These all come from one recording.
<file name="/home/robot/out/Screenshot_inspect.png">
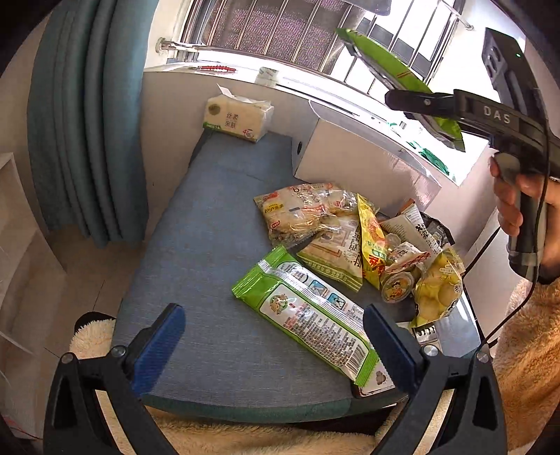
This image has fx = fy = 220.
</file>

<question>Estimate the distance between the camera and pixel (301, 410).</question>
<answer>Estimated at 13.7 centimetres.</answer>
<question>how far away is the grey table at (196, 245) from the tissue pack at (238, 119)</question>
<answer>approx 31.7 centimetres</answer>
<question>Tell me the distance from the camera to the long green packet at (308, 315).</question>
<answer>Close to 17.7 centimetres.</answer>
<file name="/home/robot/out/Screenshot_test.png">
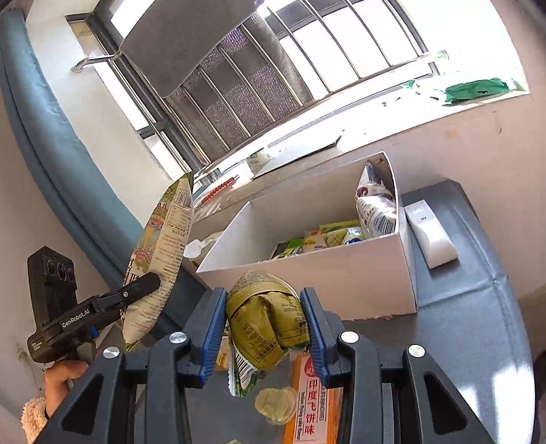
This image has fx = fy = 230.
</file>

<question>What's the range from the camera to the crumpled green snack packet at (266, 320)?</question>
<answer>Close to 9.3 centimetres.</answer>
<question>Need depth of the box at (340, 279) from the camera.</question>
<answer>Somewhere near 21.7 centimetres.</answer>
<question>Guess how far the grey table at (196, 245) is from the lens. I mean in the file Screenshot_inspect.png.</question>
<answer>21.2 centimetres, roughly.</answer>
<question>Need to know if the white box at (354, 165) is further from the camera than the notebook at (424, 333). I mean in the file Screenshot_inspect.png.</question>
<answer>Yep.</answer>
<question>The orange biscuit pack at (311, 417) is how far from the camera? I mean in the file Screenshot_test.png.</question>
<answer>The depth is 16.1 centimetres.</answer>
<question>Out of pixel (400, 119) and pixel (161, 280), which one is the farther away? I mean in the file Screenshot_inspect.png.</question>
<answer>Probably pixel (400, 119).</answer>
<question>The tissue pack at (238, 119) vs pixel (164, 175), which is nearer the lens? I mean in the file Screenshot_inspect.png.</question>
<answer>That would be the tissue pack at (238, 119).</answer>
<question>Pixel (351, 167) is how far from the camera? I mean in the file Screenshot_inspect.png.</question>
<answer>Looks like 34.2 centimetres.</answer>
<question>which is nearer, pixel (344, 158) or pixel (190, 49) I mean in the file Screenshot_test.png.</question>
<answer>Closer: pixel (344, 158)</answer>
